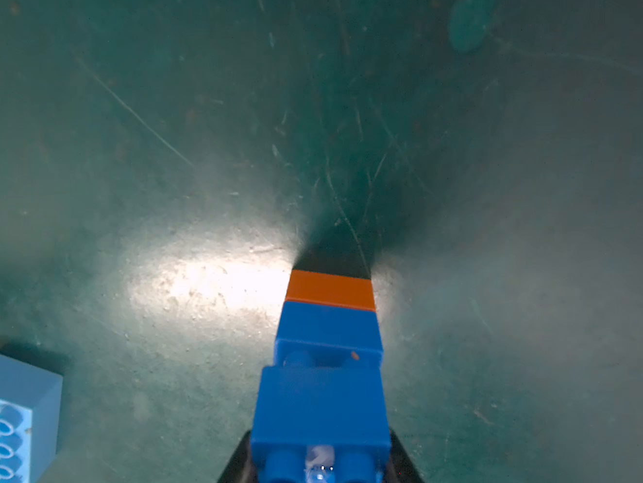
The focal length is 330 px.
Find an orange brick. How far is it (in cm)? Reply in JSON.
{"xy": [314, 288], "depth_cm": 11.5}
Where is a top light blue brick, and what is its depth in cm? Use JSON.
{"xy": [3, 411], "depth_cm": 14.4}
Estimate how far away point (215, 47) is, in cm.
10.0
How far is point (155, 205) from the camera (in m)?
0.122
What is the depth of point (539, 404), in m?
0.151
